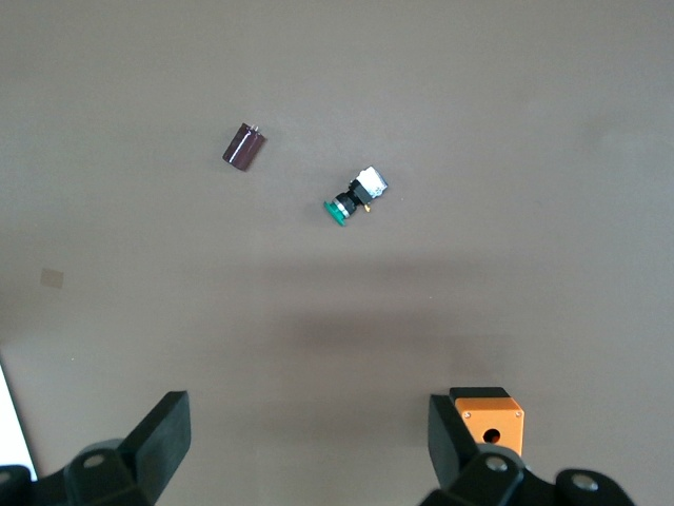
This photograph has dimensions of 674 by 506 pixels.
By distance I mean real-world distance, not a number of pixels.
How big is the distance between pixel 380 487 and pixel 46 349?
50.8 cm

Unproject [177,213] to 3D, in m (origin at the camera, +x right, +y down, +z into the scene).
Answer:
(-0.212, -0.054, 0.531)

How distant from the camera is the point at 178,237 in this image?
0.535 metres

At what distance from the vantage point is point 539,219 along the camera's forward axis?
1.729 ft

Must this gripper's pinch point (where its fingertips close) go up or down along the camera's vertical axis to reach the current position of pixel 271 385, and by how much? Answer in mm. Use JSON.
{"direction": "down", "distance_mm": 121}

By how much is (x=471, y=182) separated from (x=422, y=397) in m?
0.298

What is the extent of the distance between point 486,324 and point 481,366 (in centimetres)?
6.0

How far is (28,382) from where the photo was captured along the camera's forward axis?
1.853ft

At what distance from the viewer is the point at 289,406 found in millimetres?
567

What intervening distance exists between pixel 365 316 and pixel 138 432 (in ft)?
1.436

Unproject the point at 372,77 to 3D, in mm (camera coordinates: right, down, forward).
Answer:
(40, -219, 503)

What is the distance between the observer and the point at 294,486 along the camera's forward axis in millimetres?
585

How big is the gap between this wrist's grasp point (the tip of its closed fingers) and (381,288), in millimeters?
384

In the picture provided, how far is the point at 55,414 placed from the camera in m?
0.572

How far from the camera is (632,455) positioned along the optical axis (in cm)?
57.3

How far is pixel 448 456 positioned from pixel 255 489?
563 mm

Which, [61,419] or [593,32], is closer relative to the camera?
[593,32]

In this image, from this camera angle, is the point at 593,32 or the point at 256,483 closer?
the point at 593,32

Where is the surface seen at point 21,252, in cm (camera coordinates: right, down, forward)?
(-42.5, -0.3, 53.9)

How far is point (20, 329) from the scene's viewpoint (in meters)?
0.554

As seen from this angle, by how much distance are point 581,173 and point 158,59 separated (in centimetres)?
55.4

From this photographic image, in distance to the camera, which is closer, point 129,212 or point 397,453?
point 129,212

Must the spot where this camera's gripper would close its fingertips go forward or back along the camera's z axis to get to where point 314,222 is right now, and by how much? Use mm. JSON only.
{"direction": "forward", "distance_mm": 367}

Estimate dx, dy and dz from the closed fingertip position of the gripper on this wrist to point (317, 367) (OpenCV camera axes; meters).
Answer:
(-0.020, 0.095, 0.395)

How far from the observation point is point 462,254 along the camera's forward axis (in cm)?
53.4
